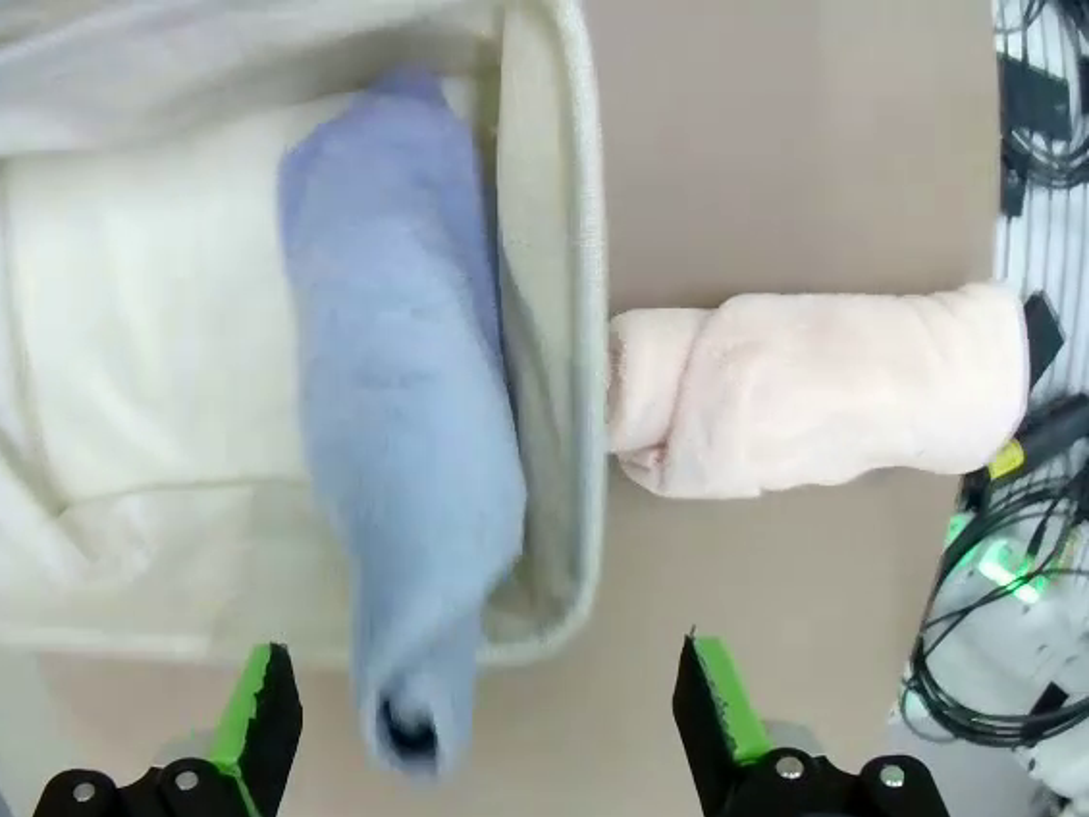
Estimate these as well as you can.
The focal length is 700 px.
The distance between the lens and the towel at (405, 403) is 20.7 centimeters.
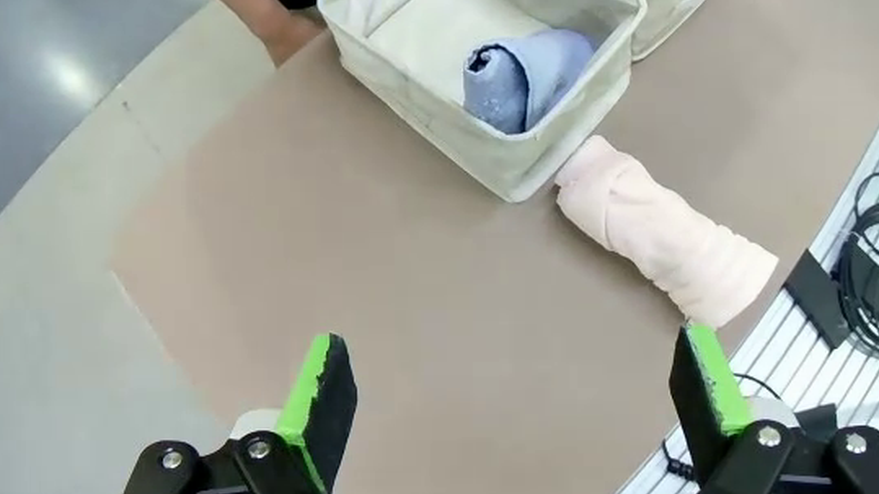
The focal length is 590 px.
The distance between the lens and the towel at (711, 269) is 51.5 centimeters.
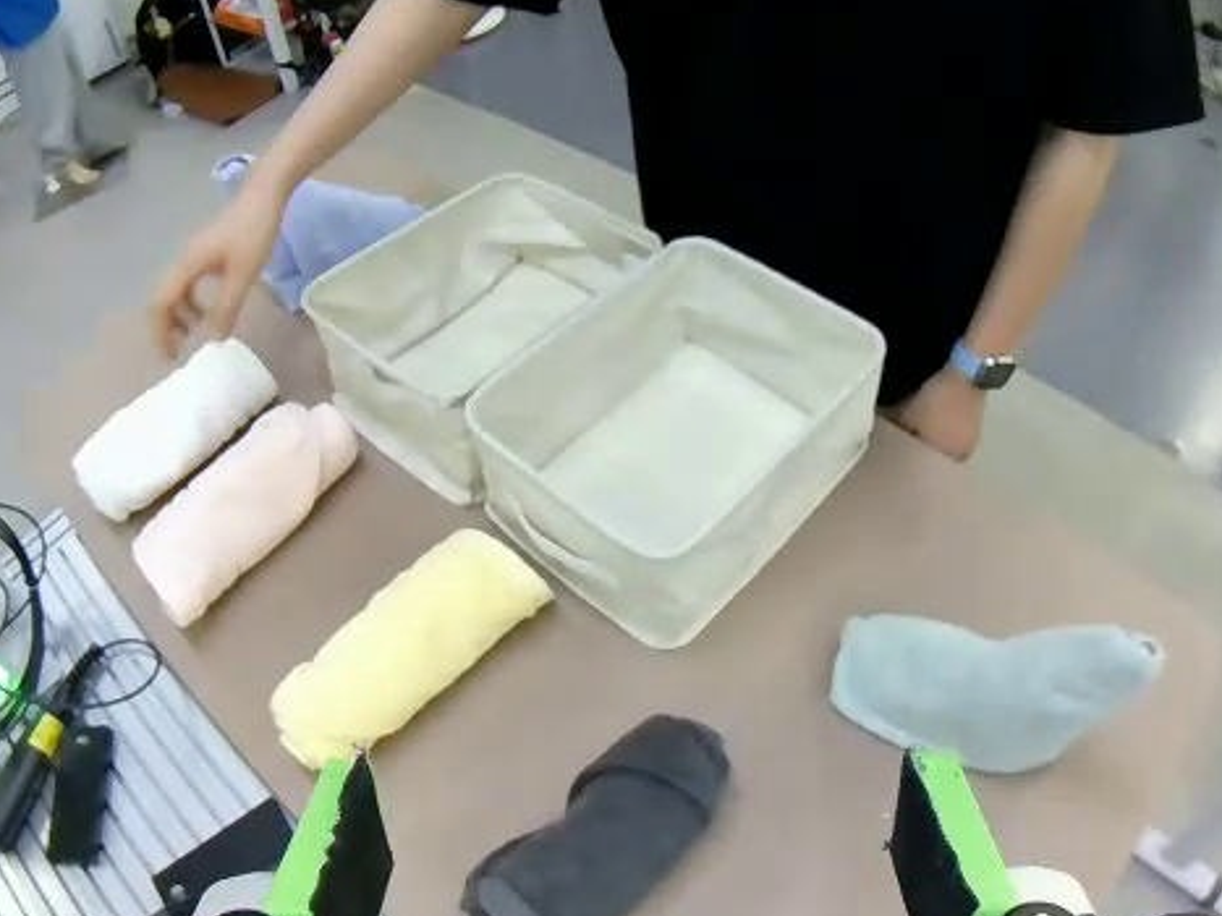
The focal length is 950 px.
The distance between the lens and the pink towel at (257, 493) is 76.0 centimeters.
